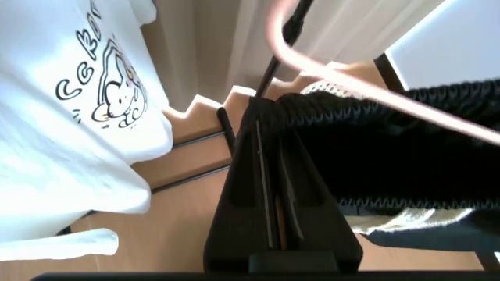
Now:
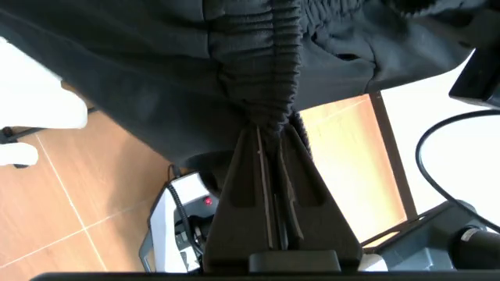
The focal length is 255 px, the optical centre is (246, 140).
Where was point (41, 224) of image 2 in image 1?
out of view
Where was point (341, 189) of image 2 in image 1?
out of view
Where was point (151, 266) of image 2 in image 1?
out of view
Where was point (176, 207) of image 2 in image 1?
out of view
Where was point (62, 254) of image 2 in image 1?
out of view
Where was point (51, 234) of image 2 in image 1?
out of view
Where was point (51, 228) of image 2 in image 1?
out of view
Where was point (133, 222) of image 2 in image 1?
out of view
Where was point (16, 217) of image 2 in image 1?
out of view
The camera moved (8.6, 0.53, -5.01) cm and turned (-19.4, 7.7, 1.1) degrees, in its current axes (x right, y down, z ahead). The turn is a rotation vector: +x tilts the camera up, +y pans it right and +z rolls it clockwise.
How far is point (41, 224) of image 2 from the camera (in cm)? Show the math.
Same point in image 1: out of view, so can't triangulate
Depth ≈ 106.7 cm
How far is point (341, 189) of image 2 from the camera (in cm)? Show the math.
Same point in image 1: out of view, so can't triangulate
Depth ≈ 144.1 cm
